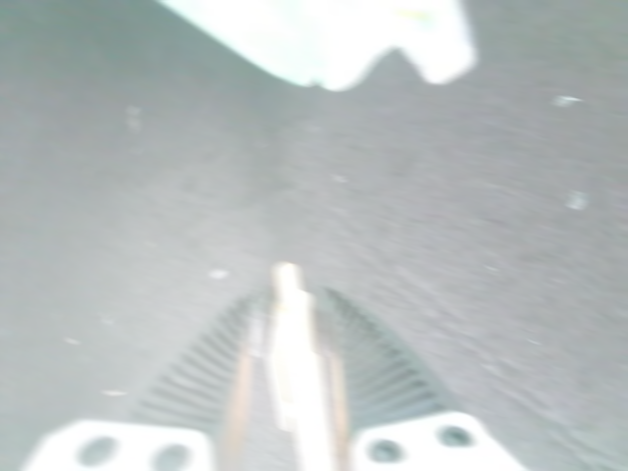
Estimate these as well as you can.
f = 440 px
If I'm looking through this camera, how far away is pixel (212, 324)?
Around 11.6 cm.
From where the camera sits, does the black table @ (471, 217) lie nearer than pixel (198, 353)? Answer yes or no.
No.
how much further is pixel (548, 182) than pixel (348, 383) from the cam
Around 12.4 cm.
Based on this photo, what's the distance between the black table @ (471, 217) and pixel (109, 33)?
Around 18.4 cm.
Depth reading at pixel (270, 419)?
Around 21.8 cm.
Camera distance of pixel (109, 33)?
Around 19.0 cm.
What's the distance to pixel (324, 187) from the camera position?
Around 20.8 cm.
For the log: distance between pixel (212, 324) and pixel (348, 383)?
Around 4.1 cm.
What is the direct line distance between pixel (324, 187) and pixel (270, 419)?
Around 11.6 cm.
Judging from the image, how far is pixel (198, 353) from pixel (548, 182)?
Around 18.8 cm.
